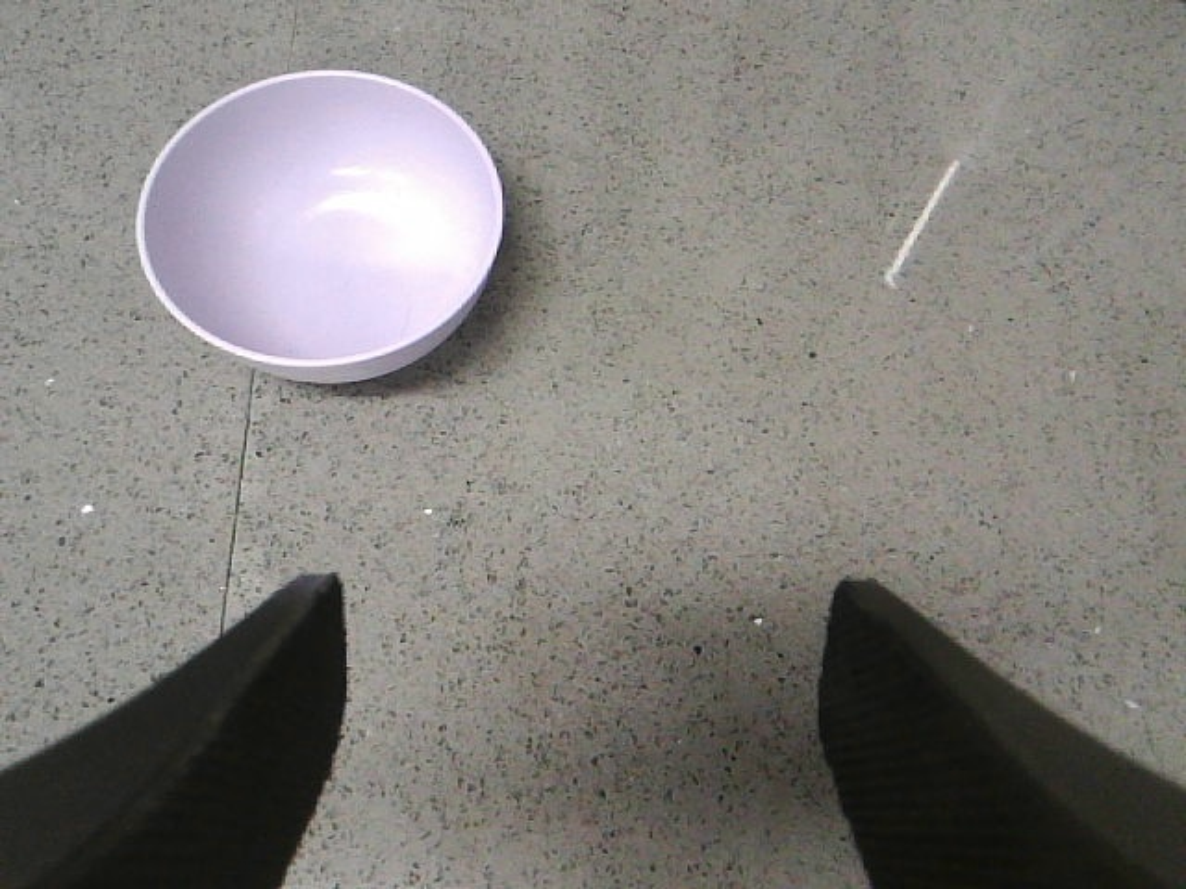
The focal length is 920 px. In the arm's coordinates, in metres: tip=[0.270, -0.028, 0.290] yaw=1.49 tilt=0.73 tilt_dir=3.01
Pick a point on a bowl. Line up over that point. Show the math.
Bowl: at (319, 217)
Spot straight below the gripper: (547, 717)
Offset right in the image ≈ -0.104 m
Offset up in the image ≈ 0.203 m
Image right, in the arm's axes = (cos(yaw), sin(yaw)) = (cos(1.49), sin(1.49)) = (0.081, 0.997)
Image up, in the arm's axes = (-sin(yaw), cos(yaw)) = (-0.997, 0.081)
Move = offset right · image right + offset up · image up = -0.104 · (0.081, 0.997) + 0.203 · (-0.997, 0.081) = (-0.211, -0.087) m
Target = tip + move = (0.270, -0.028) + (-0.211, -0.087) = (0.059, -0.115) m
Length of the move = √((-0.211)² + (-0.087)²) = 0.228 m
Lined up to begin with (within 0.02 m)? 0.228 ≥ 0.02, so no
